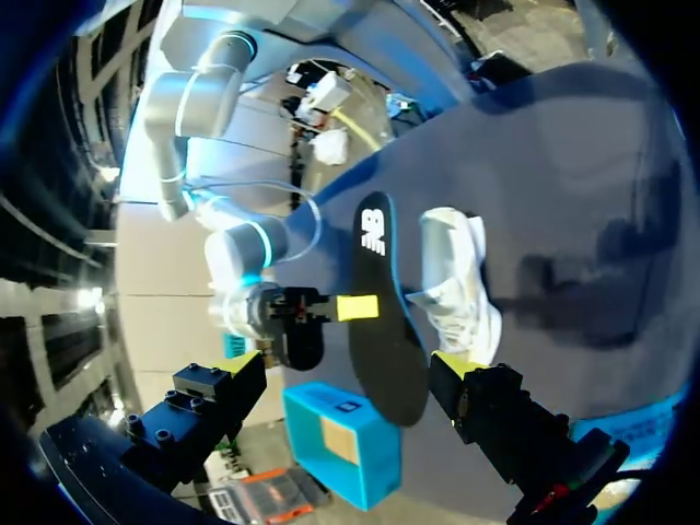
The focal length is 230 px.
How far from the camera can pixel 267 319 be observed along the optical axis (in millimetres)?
304

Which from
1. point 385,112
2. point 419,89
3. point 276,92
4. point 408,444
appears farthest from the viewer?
point 276,92

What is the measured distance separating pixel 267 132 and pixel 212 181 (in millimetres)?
951

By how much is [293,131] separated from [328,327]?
2.719m

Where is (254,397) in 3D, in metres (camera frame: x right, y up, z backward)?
(-0.045, -0.062, -0.091)

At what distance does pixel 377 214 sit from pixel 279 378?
8.617 feet

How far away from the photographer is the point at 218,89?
24.3 cm

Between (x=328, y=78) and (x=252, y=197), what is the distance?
57.83 inches

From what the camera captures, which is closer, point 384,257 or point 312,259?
point 384,257

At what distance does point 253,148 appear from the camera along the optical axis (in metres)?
2.168

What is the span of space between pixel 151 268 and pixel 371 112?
7.645ft

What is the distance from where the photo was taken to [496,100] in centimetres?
30.0

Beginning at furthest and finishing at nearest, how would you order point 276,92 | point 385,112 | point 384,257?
1. point 276,92
2. point 385,112
3. point 384,257

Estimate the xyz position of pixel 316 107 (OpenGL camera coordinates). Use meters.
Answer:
(-0.327, 1.658, -1.963)

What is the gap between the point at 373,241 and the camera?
0.246 m

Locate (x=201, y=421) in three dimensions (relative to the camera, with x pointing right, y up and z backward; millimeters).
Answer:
(-45, -48, -49)

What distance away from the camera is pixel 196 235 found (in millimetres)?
1764

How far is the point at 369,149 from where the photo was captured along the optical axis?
5.441 feet

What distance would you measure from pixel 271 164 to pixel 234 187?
0.576 metres

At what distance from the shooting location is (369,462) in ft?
1.247

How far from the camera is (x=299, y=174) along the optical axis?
2.487m

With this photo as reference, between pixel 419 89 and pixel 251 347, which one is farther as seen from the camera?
pixel 251 347

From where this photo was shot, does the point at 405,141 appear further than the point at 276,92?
No
